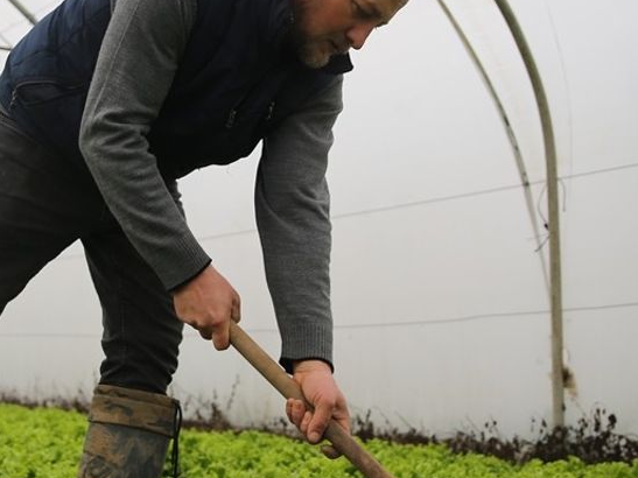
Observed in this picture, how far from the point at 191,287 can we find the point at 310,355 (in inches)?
16.4

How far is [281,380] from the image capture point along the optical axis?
7.91ft

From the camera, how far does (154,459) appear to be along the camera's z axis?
2.85 m

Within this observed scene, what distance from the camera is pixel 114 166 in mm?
2209

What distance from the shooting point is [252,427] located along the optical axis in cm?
897

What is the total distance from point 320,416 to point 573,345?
481 cm

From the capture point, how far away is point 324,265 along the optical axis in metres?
2.73

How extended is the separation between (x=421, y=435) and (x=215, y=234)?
301 centimetres

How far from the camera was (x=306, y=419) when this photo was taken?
2.39 metres

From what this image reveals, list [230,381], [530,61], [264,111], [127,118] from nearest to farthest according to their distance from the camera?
[127,118] → [264,111] → [530,61] → [230,381]

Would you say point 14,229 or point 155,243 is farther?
point 14,229

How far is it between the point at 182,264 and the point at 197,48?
0.60m

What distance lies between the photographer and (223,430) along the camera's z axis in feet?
27.4

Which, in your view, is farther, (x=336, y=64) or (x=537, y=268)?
(x=537, y=268)

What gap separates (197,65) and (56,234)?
72 centimetres

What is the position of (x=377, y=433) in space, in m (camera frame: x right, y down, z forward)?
(0.46, 1.59, 7.71)

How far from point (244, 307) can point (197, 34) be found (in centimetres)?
645

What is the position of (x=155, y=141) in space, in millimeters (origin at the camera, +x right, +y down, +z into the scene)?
(-475, -285, 2639)

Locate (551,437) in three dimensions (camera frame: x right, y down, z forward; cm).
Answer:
(155, 135, 660)

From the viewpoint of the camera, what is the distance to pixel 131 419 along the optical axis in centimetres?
279

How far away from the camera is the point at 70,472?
440 cm

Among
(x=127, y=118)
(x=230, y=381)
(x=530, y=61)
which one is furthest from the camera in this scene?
(x=230, y=381)

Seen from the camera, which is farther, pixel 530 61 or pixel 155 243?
pixel 530 61
